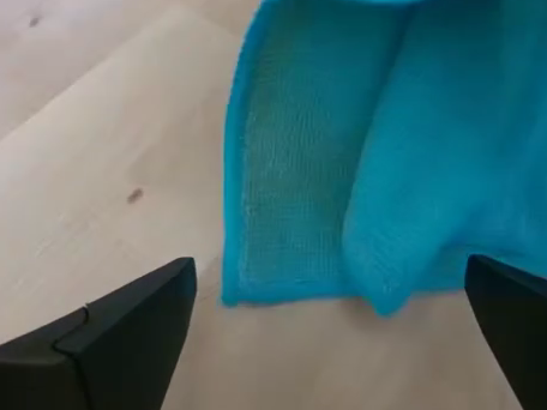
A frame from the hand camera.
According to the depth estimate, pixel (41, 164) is 14.7 cm from the camera.
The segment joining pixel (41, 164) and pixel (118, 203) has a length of 3.4 cm.
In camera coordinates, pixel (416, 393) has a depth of 11.3 cm.
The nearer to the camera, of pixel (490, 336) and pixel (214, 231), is pixel (490, 336).
